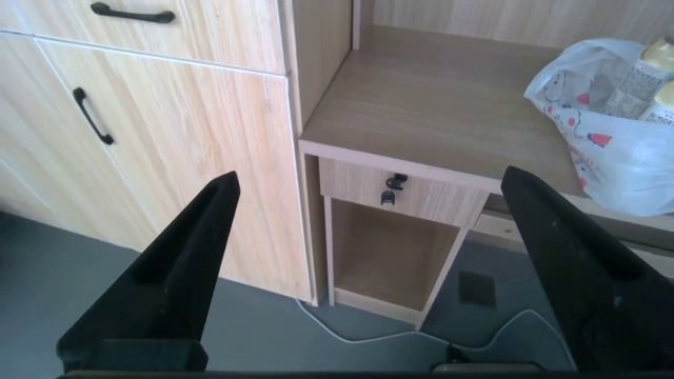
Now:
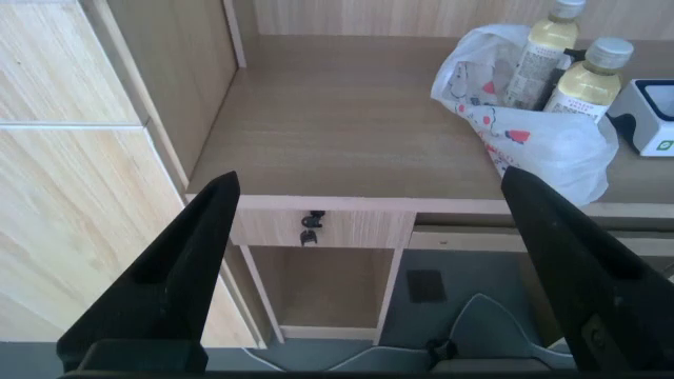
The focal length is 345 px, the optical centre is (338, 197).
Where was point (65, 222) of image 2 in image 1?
[201, 147]
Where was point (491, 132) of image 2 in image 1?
[574, 133]
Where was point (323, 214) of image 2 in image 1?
[406, 179]
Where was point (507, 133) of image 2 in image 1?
[589, 135]
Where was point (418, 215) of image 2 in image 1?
[490, 197]
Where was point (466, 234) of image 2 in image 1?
hidden
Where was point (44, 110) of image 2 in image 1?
[221, 53]
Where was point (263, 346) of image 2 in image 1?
[315, 304]
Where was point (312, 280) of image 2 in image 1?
[370, 256]
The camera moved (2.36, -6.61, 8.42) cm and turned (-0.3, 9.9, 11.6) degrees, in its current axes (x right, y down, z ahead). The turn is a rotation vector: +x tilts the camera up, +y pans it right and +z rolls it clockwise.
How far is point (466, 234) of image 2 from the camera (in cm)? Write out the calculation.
In image 1: hidden, so can't triangulate
Depth by eye ~ 52.0 cm
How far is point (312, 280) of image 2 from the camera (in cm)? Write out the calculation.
In image 1: (370, 256)
Lens distortion: small
Without the rotation = (370, 256) rotated by (0.3, -9.9, -11.6) degrees = (322, 252)
Shift in y = 252 - 280 = -28 px
Pixels from centre = 252 - 197 = 55 px
Depth = (focal length * move down - pixels from centre * move ahead) / shift = (345 * (-6.61) - 55 * 8.42) / (-28) = (-2280.45 - 463.1) / (-28) = -2743.55 / (-28) = 98.0 cm
